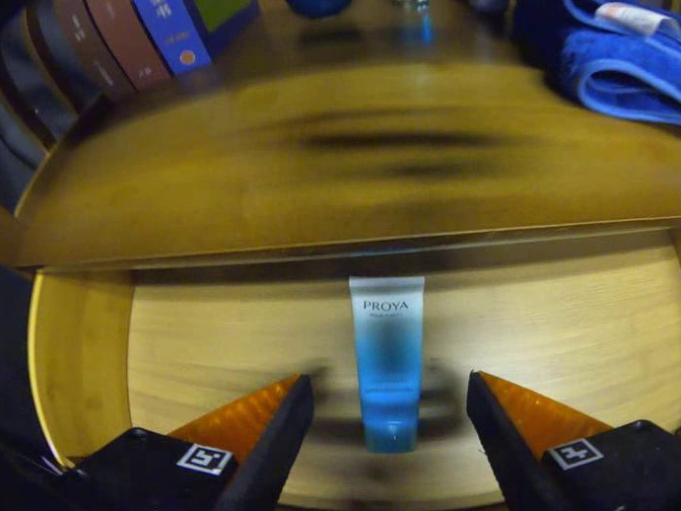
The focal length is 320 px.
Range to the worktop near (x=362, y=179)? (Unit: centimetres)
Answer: 11.1 centimeters
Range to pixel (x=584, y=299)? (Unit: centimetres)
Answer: 16.6 centimeters
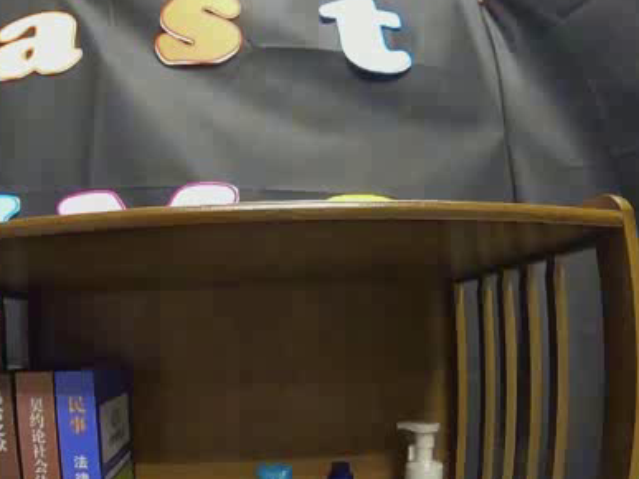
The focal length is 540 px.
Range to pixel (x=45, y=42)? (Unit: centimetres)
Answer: 118.7 centimeters
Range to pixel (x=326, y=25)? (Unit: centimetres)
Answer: 135.7 centimeters
